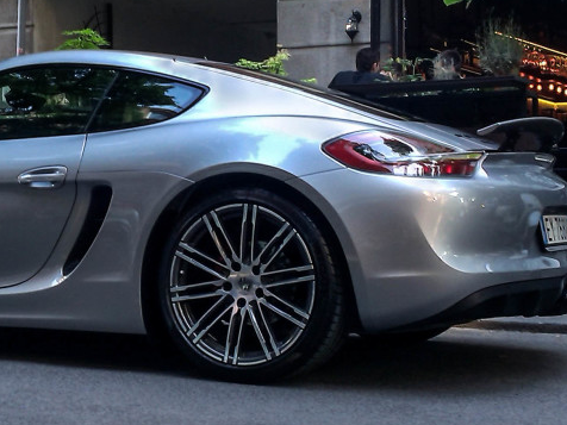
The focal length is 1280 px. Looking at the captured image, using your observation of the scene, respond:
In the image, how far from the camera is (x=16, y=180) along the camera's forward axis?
5.53m

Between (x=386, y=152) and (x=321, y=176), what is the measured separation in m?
0.27

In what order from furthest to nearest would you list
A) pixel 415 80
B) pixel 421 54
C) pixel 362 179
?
pixel 421 54 → pixel 415 80 → pixel 362 179

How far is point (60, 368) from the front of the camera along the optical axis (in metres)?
5.58

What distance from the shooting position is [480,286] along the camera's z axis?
4.88m

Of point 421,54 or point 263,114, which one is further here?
point 421,54

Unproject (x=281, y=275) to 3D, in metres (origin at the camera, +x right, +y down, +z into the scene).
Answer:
(-0.01, 0.25, 5.02)

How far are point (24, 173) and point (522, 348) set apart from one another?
8.46 ft

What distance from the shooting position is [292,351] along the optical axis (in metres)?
5.00

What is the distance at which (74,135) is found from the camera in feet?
18.3

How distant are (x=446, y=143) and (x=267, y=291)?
0.91m

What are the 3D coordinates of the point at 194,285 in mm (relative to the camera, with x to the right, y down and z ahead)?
(-358, 293, 5155)

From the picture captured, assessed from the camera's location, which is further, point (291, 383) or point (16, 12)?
point (16, 12)

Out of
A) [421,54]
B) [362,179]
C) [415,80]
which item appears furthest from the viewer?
[421,54]

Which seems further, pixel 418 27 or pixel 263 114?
pixel 418 27

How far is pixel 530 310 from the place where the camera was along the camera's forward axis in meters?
5.25

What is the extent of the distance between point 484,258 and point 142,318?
1409mm

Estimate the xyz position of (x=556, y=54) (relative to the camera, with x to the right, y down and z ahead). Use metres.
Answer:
(3.09, -1.80, 14.96)

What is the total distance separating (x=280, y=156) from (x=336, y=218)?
1.13ft

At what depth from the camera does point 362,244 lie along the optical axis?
16.0 feet

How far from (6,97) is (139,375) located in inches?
57.7

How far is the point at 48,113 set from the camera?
5722 millimetres

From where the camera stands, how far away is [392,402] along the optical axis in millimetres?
4862
